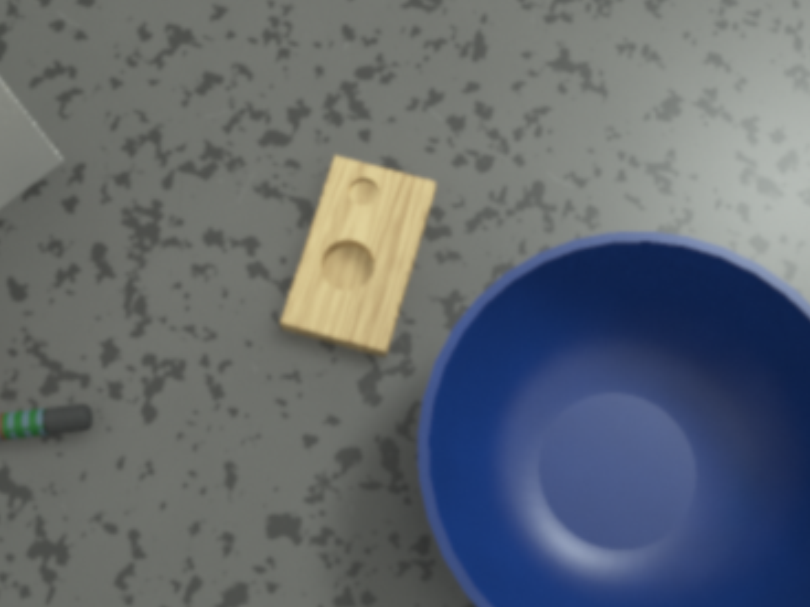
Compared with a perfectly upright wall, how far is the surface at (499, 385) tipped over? 43°.
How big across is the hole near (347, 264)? 0.7 inches.
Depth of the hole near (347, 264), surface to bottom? 0.3 inches.
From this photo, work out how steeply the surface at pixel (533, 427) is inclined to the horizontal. 8°.
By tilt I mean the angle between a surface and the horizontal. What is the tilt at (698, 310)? 58°.
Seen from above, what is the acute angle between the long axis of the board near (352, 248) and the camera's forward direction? 16°.
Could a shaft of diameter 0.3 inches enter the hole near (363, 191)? Yes.
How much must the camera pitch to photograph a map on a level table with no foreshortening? 17°.
